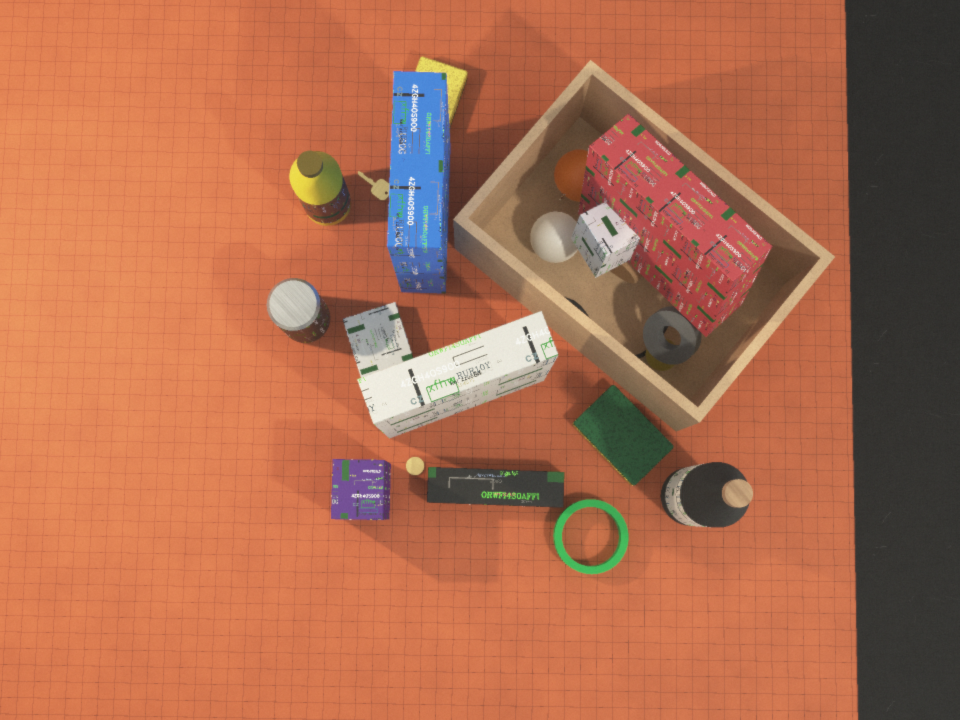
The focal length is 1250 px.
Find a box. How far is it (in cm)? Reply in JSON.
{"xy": [495, 487], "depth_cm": 159.5}
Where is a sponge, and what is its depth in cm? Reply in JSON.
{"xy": [623, 435], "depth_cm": 161.9}
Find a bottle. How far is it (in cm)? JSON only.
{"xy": [320, 187], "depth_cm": 152.1}
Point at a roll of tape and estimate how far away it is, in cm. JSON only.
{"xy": [618, 550], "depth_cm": 160.2}
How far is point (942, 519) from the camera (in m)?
2.32
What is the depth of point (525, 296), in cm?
159.5
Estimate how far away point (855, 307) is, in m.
2.36
